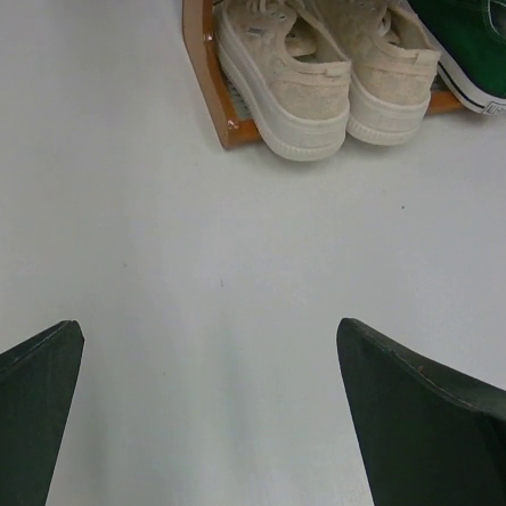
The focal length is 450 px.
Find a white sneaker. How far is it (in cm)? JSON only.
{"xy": [286, 65], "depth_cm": 37.2}
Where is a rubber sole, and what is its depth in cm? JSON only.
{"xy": [299, 139], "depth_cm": 39.9}
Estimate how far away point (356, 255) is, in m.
0.41
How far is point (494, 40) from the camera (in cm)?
44.1
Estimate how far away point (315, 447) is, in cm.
33.7
